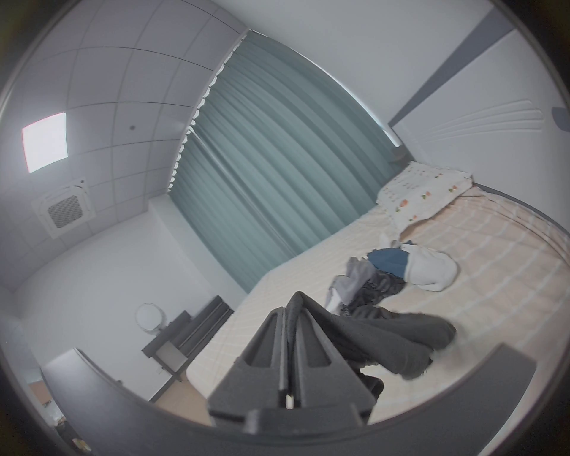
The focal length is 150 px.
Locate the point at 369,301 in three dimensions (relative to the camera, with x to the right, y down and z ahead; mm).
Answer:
(287, 248, 451)

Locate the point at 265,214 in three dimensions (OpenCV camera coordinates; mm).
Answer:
(-248, -191, 2045)

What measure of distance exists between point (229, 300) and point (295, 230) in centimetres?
197.4

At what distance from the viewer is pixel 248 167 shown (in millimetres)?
1860

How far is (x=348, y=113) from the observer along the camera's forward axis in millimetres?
1201

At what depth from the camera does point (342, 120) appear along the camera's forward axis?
1.25 meters

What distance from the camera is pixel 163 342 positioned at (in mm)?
1627

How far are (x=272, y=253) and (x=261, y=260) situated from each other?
0.29 m

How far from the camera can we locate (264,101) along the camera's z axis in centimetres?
142.7

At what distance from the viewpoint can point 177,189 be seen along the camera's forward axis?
8.674ft

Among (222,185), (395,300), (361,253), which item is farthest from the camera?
(222,185)

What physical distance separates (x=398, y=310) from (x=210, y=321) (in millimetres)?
2894

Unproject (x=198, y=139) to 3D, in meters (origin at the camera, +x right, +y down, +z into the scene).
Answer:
(-1.324, -1.362, 1.980)

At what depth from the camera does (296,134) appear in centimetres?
147.8

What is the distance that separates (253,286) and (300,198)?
194.8 cm

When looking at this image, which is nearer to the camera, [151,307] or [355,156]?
[355,156]

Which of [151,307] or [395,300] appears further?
[151,307]

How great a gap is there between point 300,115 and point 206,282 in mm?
3026

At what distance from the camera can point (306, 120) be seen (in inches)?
54.19

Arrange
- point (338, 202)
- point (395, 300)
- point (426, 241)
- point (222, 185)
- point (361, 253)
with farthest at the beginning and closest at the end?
point (222, 185) > point (338, 202) > point (361, 253) > point (426, 241) > point (395, 300)

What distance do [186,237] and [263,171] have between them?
84.31 inches

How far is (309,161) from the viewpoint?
1547 mm
